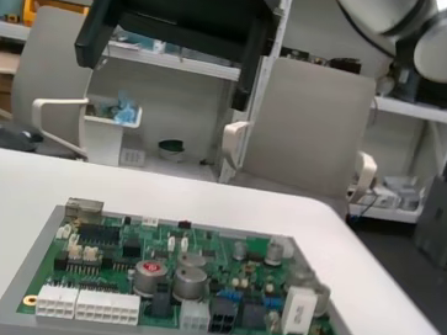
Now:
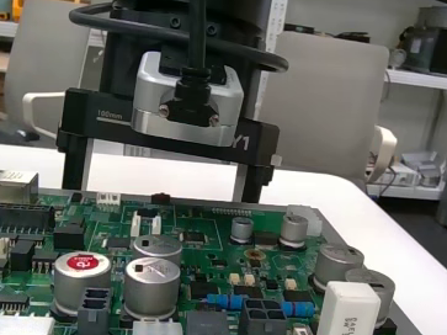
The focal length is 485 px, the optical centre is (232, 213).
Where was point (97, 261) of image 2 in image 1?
[159, 267]
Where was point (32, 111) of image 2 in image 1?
[41, 116]
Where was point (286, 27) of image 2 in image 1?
[282, 51]
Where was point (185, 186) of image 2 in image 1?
[185, 201]
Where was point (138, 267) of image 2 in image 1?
[183, 272]
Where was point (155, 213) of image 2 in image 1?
[182, 235]
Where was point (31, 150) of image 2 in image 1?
[50, 159]
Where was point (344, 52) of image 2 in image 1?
[334, 81]
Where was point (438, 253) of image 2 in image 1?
[411, 273]
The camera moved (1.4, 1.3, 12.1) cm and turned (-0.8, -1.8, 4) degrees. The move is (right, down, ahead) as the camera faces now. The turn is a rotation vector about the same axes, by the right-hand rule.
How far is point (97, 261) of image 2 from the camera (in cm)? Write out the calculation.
Same point in image 1: (159, 267)
Lens distortion: small
Without the rotation = (159, 267) rotated by (0.8, 1.8, -4) degrees = (178, 264)
Parallax in x = 178 − 97 = 81 px
Pixels from centre = 178 − 232 = -54 px
Depth = (focal length × move right − pixels from centre × move ahead) / parallax = (485 × 1.4 − (-54) × 12.1) / 81 = (679 − (-653.4)) / 81 = 1332.4 / 81 = 16.4 cm
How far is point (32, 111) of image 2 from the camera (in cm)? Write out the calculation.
Same point in image 1: (41, 116)
Lens distortion: small
Without the rotation = (41, 116) rotated by (0.8, 1.8, -4) degrees = (51, 123)
Parallax in x = 51 − 32 = 19 px
Pixels from centre = 51 − 232 = -181 px
Depth = (focal length × move right − pixels from centre × move ahead) / parallax = (485 × 1.4 − (-181) × 12.1) / 19 = (679 − (-2190.1)) / 19 = 2869.1 / 19 = 151.0 cm
